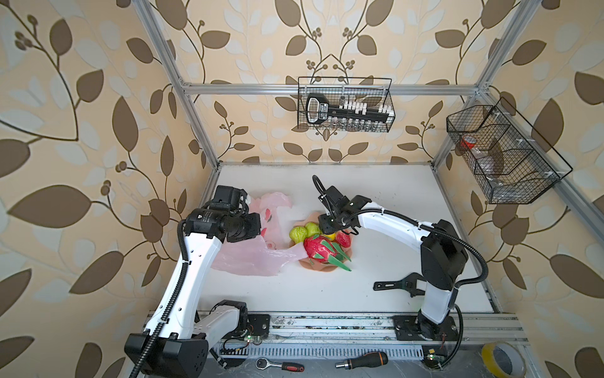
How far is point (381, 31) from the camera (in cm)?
78.7
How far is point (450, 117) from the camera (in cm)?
86.0
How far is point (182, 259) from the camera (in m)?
0.43
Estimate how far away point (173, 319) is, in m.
0.39
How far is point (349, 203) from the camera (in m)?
0.66
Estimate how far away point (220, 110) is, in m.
1.03
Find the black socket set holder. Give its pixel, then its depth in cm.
(353, 115), 85.4 cm
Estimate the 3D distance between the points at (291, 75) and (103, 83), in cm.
57.9
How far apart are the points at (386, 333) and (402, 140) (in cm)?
84.0
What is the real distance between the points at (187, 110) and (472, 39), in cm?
112.0
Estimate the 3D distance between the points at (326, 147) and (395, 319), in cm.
79.5
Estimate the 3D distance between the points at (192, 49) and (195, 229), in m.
0.72
